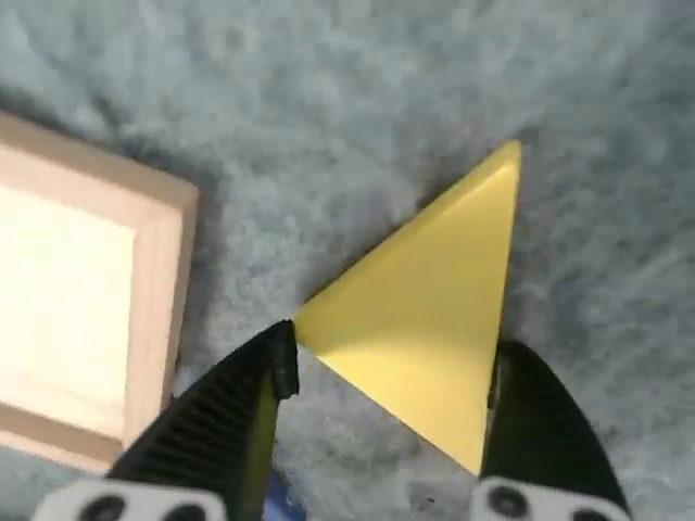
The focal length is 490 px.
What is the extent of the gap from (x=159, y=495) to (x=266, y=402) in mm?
31

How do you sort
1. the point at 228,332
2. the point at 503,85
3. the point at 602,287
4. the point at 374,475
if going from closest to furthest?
the point at 503,85 < the point at 602,287 < the point at 228,332 < the point at 374,475

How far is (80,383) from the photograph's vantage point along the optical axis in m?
0.148

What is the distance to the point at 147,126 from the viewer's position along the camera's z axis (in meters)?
0.094

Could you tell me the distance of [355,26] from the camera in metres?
0.077

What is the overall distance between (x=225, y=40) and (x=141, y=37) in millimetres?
15

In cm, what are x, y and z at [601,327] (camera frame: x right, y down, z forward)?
(5.5, 1.6, 10.6)

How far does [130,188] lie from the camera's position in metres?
0.092

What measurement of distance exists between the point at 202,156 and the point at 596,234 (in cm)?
7.6

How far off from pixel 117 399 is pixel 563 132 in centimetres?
14.0

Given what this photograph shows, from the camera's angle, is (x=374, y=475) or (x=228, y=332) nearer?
(x=228, y=332)

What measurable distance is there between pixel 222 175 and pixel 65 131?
31 millimetres

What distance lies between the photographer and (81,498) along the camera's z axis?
7.1 cm

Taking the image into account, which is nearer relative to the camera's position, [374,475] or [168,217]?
[168,217]

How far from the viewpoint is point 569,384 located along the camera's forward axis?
4.65 inches

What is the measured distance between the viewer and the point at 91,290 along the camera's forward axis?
0.399ft

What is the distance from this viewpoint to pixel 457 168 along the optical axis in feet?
0.293

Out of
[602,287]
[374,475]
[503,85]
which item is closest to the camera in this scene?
[503,85]

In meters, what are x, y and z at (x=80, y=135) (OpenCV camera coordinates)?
(-0.051, -0.023, 0.097)

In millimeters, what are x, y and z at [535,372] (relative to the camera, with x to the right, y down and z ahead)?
(40, 24, 101)

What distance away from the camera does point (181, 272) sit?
0.349 ft

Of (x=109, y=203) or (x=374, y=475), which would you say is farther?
(x=374, y=475)

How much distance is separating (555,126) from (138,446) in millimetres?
88
